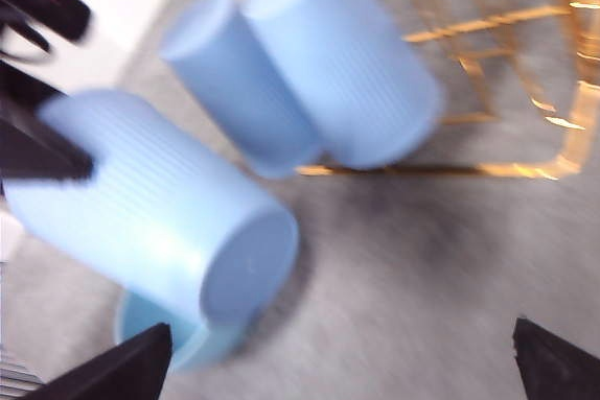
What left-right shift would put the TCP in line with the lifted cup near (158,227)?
left 7.5 centimeters
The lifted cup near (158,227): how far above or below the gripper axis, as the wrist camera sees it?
up 0.2 centimeters
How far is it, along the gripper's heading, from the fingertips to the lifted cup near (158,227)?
approx. 7.3 centimeters
